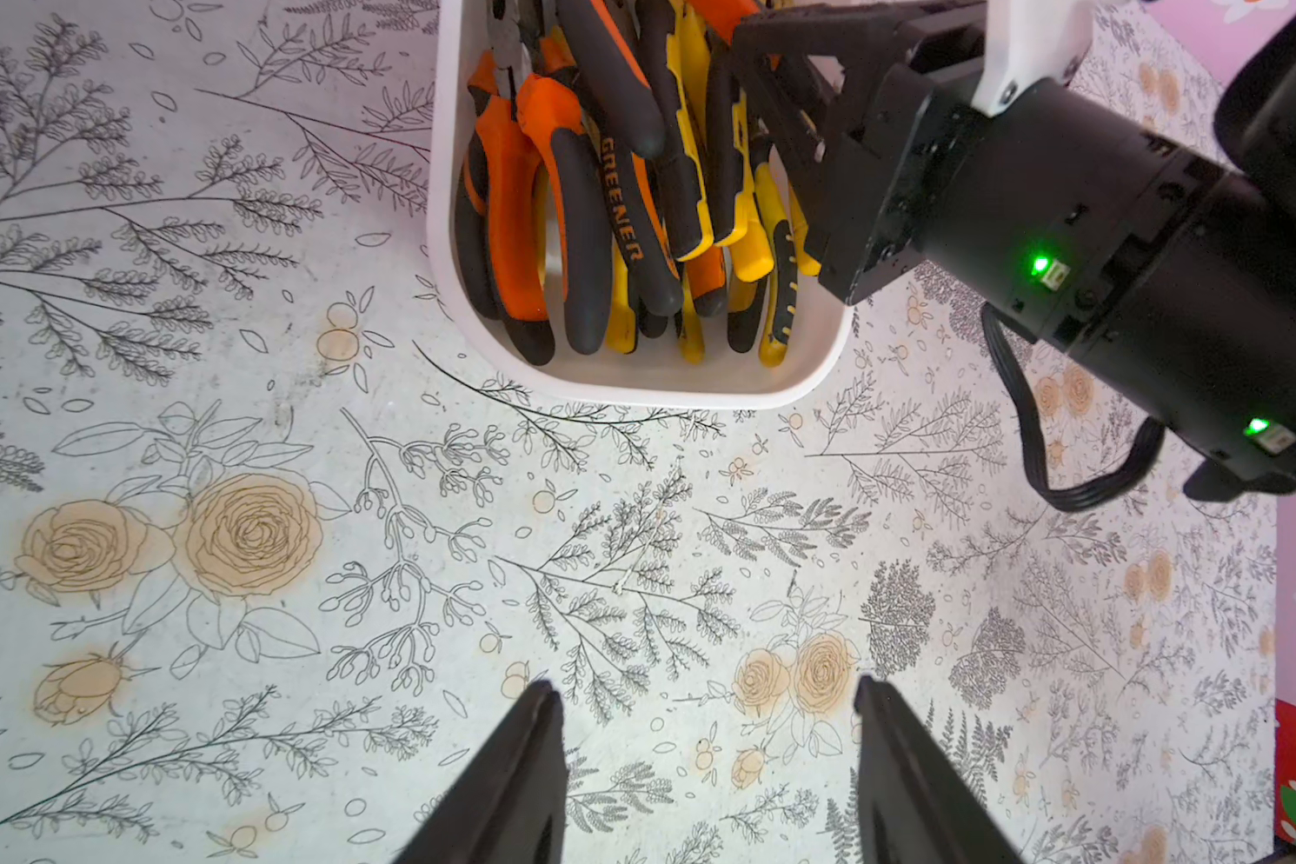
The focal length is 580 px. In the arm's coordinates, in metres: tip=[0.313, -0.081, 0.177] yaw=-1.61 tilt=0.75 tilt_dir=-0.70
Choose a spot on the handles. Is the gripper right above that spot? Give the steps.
Handles: pixel (598, 128)
Where the gripper would land: (525, 539)
Gap right in the image ≈ 0.010 m
Gap up in the image ≈ 0.146 m
Image right, in the arm's axes = (cos(yaw), sin(yaw)) = (cos(-1.61), sin(-1.61)) = (-0.039, -0.999)
Image up, in the arm's axes = (-sin(yaw), cos(yaw)) = (0.999, -0.039)
Move = gap right × image right + gap up × image up = 0.010 × (-0.039, -0.999) + 0.146 × (0.999, -0.039) = (0.145, -0.016) m
Target = tip + move = (0.313, -0.081) + (0.145, -0.016) = (0.458, -0.097) m
Distance to move = √(0.145² + (-0.016)²) = 0.146 m
Lined up (within 0.02 m)? 0.146 ≥ 0.02, so no
